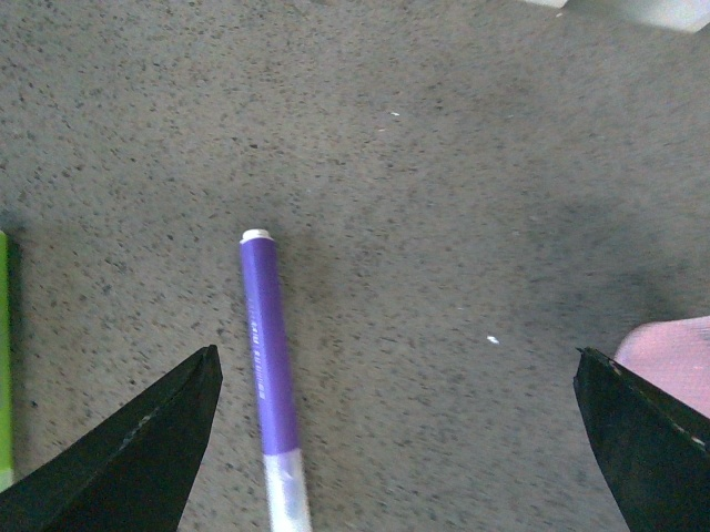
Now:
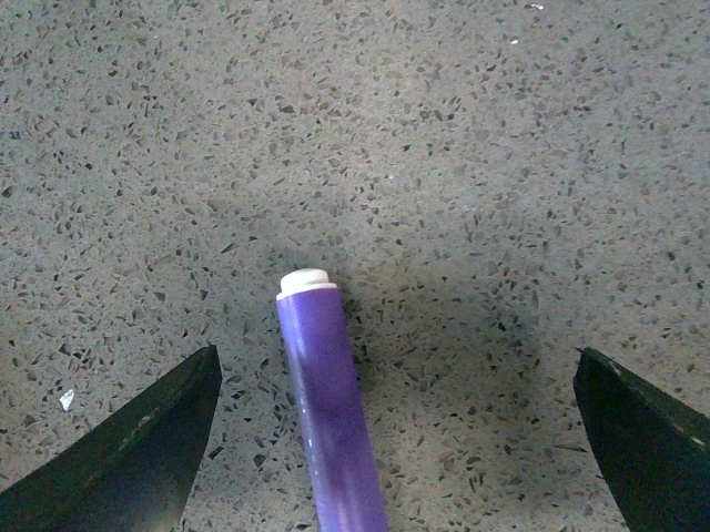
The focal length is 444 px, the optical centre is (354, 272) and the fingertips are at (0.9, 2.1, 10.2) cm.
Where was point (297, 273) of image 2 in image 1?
[253, 230]
